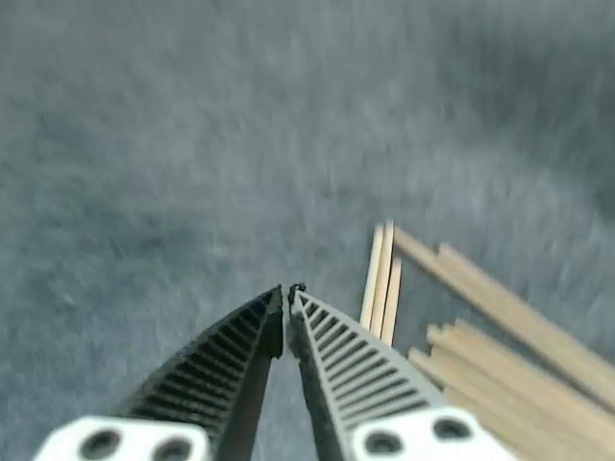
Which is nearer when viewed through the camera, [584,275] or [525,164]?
[584,275]

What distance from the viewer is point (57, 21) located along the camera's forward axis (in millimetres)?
314

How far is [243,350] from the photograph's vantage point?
0.341 ft

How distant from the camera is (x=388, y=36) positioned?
26.9 centimetres

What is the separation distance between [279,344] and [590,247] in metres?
0.177

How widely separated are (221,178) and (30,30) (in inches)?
7.85

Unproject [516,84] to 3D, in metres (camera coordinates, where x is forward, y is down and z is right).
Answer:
(0.247, -0.083, 0.119)

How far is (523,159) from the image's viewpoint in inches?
9.19

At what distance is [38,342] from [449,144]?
0.256 m

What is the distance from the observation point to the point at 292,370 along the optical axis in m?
0.220

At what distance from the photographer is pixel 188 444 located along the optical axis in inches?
2.83

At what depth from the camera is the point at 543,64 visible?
9.79 inches

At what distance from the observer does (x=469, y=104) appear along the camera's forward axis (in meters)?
0.248

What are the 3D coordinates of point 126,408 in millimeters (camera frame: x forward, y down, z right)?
(81, 33, -34)

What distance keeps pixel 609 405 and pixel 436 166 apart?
0.139 metres

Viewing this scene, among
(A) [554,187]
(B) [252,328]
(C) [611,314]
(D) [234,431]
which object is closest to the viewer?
(D) [234,431]

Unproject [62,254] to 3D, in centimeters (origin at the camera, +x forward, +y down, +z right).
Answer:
(25.8, 1.5, -14.5)

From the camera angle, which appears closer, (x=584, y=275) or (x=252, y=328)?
(x=252, y=328)

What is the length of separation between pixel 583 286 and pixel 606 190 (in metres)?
0.053

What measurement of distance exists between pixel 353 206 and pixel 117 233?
139 mm

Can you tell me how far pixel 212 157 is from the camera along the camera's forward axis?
26.1cm

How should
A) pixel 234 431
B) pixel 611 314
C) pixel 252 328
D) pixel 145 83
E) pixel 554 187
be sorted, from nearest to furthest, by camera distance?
pixel 234 431 < pixel 252 328 < pixel 611 314 < pixel 554 187 < pixel 145 83
